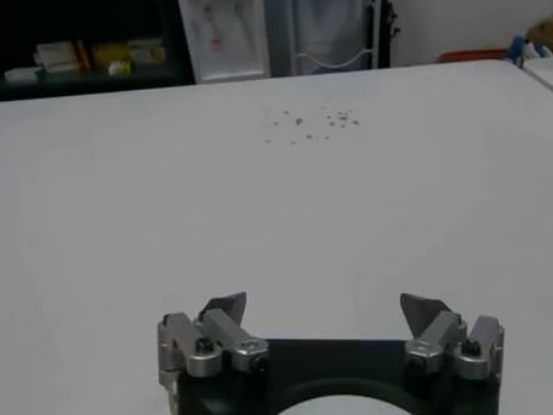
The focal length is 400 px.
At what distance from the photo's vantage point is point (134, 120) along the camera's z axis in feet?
1.787

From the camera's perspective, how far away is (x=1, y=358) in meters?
0.273

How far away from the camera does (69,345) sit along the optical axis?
27.4 centimetres

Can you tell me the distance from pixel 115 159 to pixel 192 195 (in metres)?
0.129

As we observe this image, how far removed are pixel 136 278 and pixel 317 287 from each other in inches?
5.48

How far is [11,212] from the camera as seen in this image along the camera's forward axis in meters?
0.403

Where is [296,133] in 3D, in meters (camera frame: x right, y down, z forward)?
(0.024, -0.087, 0.474)

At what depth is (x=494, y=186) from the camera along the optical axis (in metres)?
0.359

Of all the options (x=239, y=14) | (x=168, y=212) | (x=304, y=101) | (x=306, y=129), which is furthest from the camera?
(x=239, y=14)

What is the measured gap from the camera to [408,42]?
6.226 feet

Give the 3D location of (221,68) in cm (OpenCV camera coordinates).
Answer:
(-21.3, -54.4, 159.1)

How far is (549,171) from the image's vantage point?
36.9 centimetres

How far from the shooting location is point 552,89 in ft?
1.665

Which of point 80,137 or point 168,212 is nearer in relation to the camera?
point 168,212

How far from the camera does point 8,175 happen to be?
0.460 m

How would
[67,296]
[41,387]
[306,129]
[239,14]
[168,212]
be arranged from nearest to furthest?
[41,387]
[67,296]
[168,212]
[306,129]
[239,14]

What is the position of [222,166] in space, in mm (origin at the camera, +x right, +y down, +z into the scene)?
(-56, -43, 432)

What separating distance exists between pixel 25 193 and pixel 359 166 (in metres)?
0.341

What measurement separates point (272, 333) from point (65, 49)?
6.197 feet

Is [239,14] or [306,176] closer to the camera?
[306,176]

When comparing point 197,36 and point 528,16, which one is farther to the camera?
point 528,16

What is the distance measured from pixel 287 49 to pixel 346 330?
5.856ft

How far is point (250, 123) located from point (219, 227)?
0.194m
